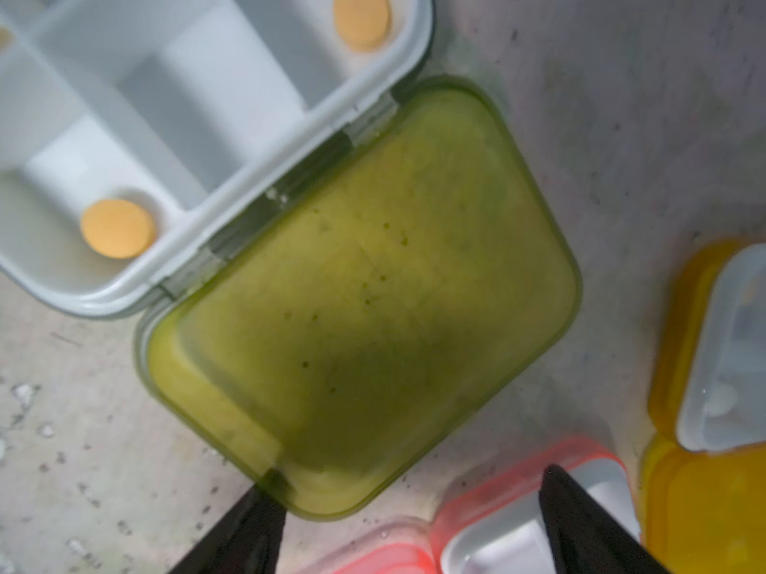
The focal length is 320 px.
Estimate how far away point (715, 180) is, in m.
0.103
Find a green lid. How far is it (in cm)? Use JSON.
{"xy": [364, 307], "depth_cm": 8.8}
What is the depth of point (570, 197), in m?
0.094
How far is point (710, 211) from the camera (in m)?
0.106
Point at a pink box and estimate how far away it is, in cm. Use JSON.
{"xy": [489, 517], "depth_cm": 10.3}
